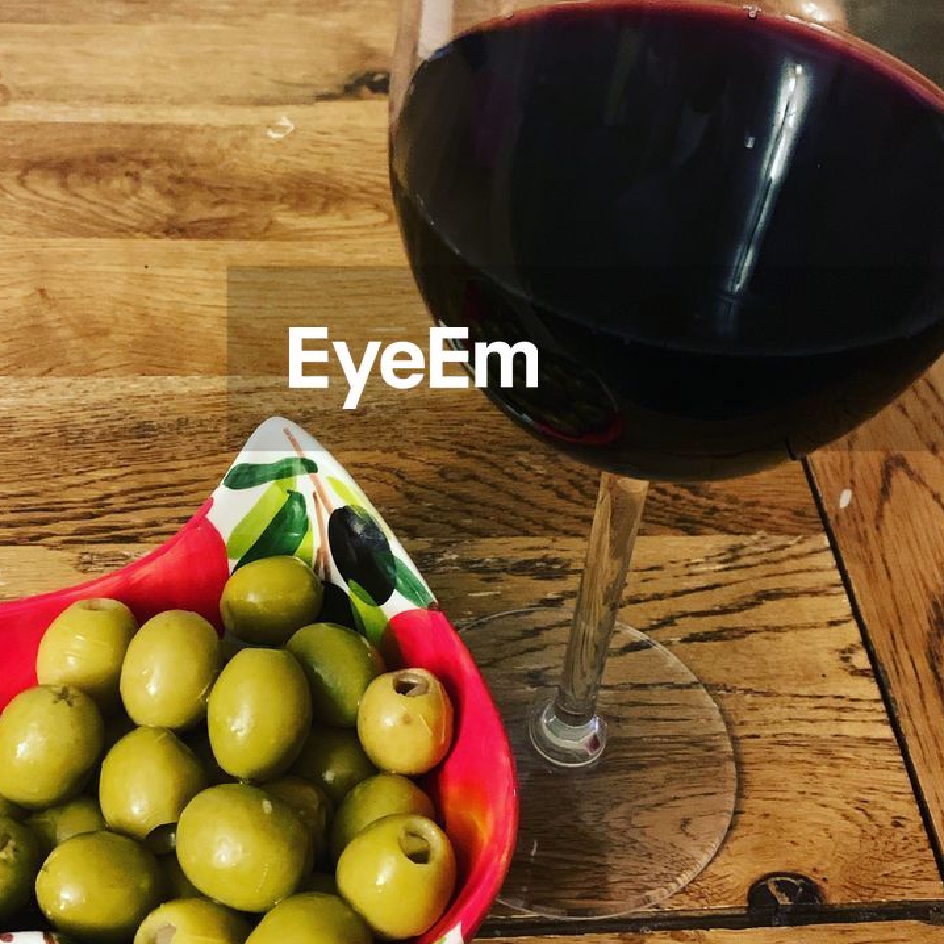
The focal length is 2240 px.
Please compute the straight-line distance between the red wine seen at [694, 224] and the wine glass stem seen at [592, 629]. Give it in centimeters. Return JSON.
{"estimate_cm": 8.9}
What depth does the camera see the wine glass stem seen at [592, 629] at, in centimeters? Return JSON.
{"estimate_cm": 41.0}
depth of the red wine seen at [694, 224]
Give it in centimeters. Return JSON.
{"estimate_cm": 35.9}
